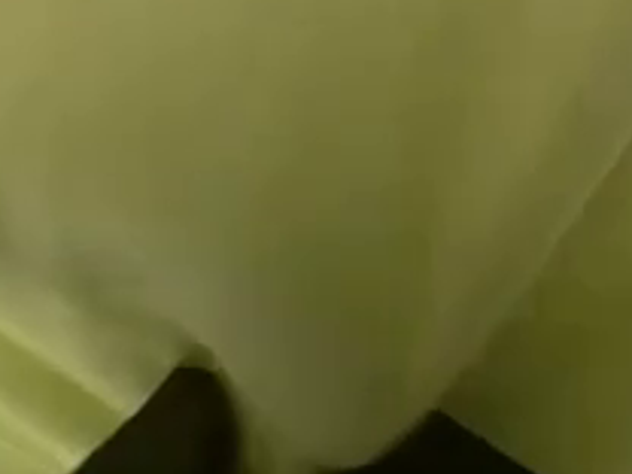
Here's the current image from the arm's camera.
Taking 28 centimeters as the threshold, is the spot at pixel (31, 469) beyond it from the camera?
no
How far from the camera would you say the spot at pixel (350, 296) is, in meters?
0.101 meters
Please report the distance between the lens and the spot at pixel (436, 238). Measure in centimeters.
10.0 centimeters
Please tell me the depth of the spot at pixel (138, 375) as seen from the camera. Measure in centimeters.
10.4 centimeters
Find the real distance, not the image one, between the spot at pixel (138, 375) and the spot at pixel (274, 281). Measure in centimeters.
1.8 centimeters
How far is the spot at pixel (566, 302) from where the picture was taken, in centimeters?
10.4 centimeters
